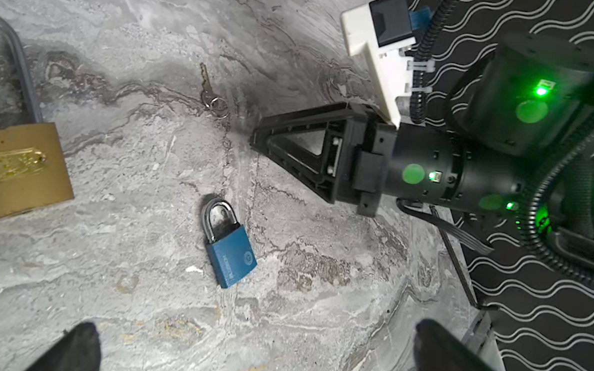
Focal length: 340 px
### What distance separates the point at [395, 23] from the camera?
It's roughly 22.8 cm from the lens.

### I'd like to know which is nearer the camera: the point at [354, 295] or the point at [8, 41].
Closer: the point at [8, 41]

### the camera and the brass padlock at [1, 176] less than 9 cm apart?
No.

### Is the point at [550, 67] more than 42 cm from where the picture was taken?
No.

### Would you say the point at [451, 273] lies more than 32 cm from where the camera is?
Yes.

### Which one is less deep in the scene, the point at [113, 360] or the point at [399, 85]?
Looks like the point at [113, 360].

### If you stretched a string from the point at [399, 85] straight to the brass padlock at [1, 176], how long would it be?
About 24.6 cm, straight-line.

